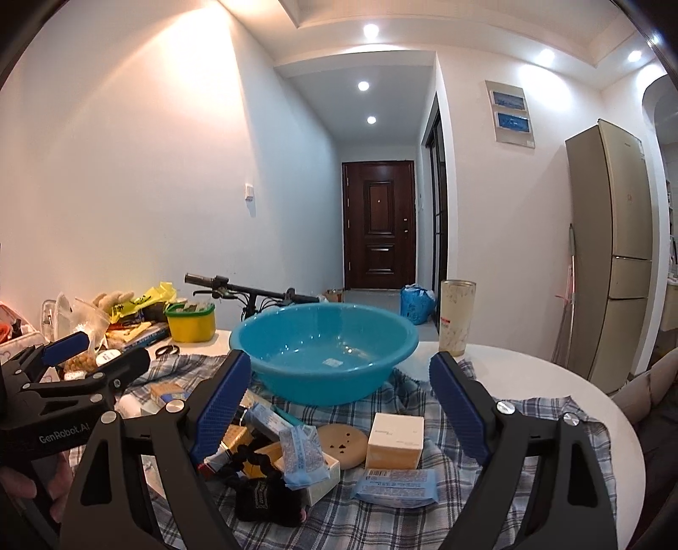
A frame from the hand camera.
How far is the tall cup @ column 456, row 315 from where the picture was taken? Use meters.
0.525 m

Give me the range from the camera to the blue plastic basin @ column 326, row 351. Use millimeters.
576 mm

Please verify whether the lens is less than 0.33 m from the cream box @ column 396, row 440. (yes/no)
Yes

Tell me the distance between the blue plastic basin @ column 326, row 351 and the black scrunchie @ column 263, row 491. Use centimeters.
40.1 cm

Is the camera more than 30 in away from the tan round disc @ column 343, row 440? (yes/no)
No

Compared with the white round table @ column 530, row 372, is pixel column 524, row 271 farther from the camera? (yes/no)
Yes

